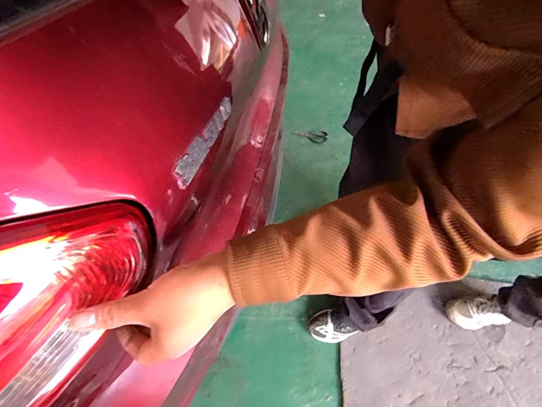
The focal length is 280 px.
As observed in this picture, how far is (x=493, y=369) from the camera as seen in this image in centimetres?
101.9

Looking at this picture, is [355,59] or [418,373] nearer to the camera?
[418,373]

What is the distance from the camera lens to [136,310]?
25.0 cm

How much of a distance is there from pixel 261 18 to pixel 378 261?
48.9cm

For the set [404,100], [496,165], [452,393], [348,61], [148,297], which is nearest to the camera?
[496,165]

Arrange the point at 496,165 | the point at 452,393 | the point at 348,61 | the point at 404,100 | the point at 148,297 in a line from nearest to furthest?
the point at 496,165 < the point at 148,297 < the point at 404,100 < the point at 452,393 < the point at 348,61

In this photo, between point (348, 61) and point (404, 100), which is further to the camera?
point (348, 61)

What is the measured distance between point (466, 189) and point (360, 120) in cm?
36.3

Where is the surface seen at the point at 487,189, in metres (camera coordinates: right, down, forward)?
(0.176, -0.011, 0.229)

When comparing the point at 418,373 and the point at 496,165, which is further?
the point at 418,373

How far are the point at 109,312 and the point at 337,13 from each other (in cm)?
281.9

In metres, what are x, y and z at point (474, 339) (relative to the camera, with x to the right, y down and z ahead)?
(0.774, 0.516, 1.070)

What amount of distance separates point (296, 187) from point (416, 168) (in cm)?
111.8

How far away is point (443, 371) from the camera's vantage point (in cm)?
100.6

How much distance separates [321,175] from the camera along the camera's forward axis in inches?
57.57

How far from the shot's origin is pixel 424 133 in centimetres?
52.0

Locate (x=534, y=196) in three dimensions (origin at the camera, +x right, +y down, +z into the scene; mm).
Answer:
(194, -5, 208)

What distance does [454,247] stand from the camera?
258 mm

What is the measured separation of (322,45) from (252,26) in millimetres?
1961

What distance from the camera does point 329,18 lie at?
7.795 ft

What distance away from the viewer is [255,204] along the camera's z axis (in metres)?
0.636

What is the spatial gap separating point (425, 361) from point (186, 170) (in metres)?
1.135

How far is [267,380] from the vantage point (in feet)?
3.227
